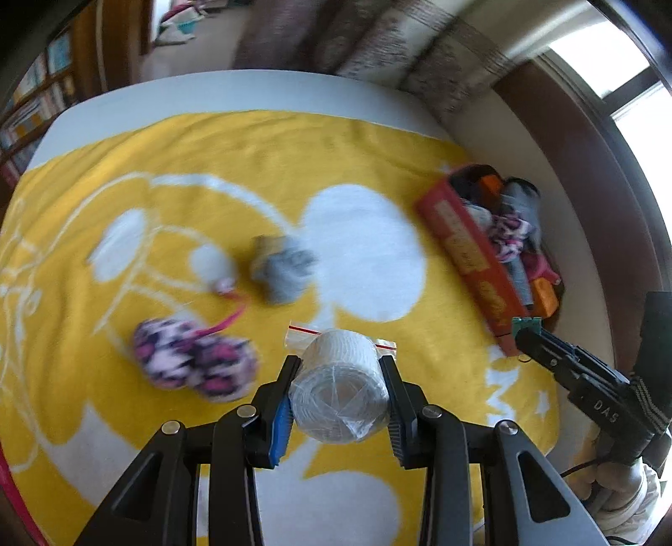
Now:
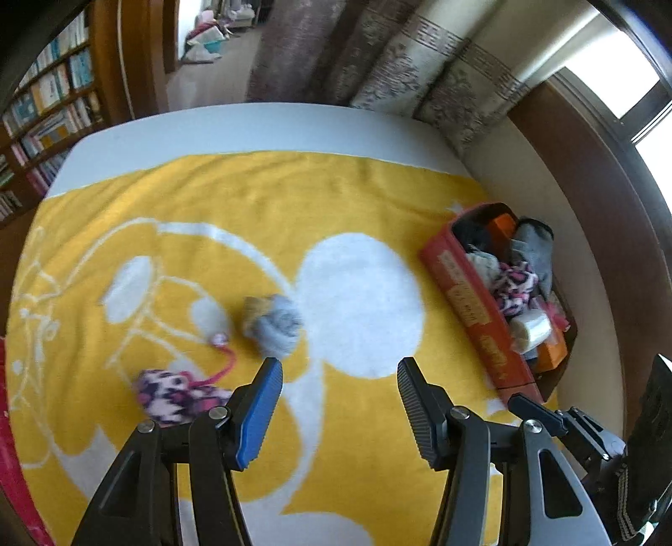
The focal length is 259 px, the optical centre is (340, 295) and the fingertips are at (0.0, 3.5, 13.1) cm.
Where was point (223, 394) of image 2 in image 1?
[234, 341]
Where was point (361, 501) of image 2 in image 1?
[383, 455]
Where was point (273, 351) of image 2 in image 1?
[284, 292]
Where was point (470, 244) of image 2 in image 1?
[462, 198]
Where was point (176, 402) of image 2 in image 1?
[182, 352]
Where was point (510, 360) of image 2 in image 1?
[509, 306]
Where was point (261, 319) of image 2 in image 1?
[271, 258]
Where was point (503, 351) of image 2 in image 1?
[501, 297]
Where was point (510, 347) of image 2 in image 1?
[508, 293]
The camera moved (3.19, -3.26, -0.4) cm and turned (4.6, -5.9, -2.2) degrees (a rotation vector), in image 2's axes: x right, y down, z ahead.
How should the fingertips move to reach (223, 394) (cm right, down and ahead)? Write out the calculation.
Same point in image 1: (234, 341)
Lens distortion: too large to triangulate
Depth by eye ~ 16.5 cm
Right of the camera ~ -8.5 cm
Down from the camera ~ 7.2 cm
Offset = (right, down, depth) - fingertips = (-8.5, 7.2, 16.5) - (0.0, 3.5, 13.1) = (-8.5, 3.7, 3.4) cm
Between the fingers? no
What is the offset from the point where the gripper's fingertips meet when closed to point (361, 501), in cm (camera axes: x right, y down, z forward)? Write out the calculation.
Same point in image 1: (383, 455)
Lens distortion: large, but it has little effect on this depth
Corrected for the turn = (383, 455) rotated by (-4.6, 5.9, 2.2) degrees = (407, 492)
Parallax in x = 407 - 361 = 46 px
Pixels from centre = 407 - 340 = 67 px
Depth = (focal length * move right - pixels from centre * move ahead) / parallax = (259 * 3.19 - 67 * (-0.4)) / 46 = (826.21 - (-26.8)) / 46 = 853.01 / 46 = 18.5 cm
Right of the camera ~ 2.0 cm
Down from the camera ~ 19.2 cm
Offset = (right, down, depth) - fingertips = (2.0, 19.2, 18.5) - (0.0, 3.5, 13.1) = (2.0, 15.7, 5.4) cm
Between the fingers? no
